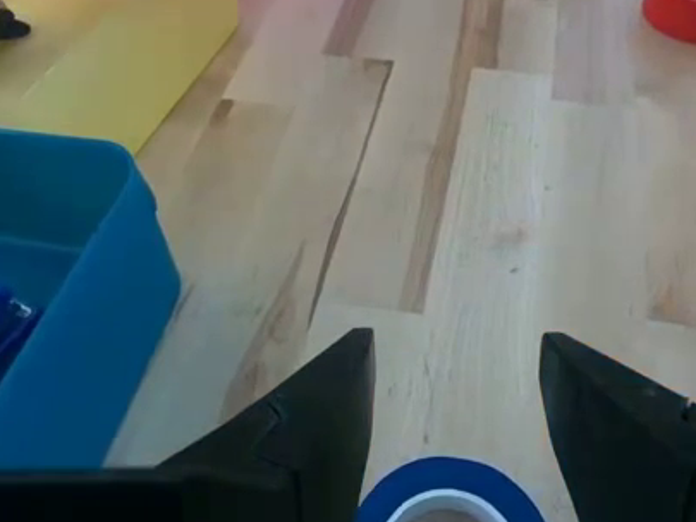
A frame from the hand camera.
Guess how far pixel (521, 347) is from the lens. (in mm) 209mm
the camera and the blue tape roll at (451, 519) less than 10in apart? yes
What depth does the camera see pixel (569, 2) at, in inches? 12.6in
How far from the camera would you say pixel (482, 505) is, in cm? 15.9cm
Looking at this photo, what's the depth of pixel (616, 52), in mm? 293mm
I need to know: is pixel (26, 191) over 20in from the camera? no
